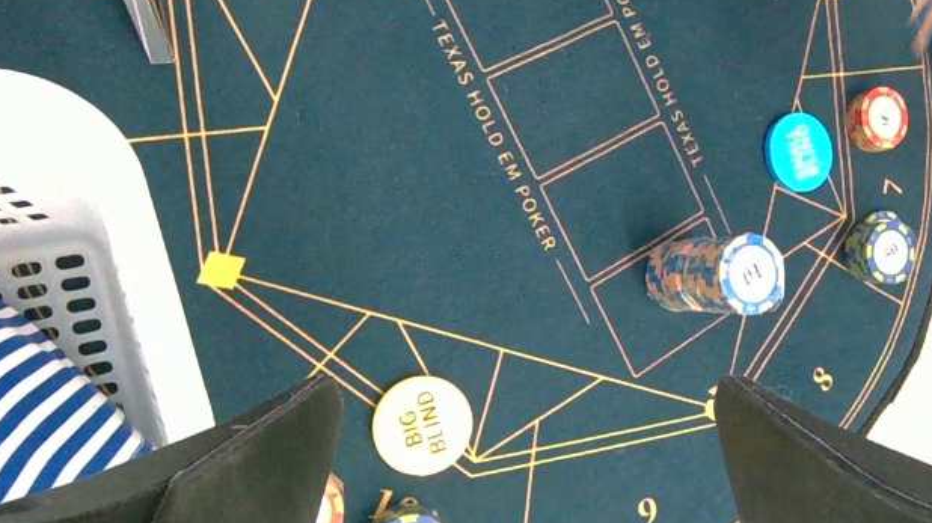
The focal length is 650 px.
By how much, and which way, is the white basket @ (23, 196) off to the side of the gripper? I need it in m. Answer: Left by 0.190m.
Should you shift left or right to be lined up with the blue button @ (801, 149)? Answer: Right.
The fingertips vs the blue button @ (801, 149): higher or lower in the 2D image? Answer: Lower.
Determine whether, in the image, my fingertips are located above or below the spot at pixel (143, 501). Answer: Above.
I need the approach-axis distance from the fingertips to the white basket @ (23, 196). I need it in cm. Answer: About 10.1cm.
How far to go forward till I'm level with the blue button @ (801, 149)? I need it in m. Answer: About 0.256m.
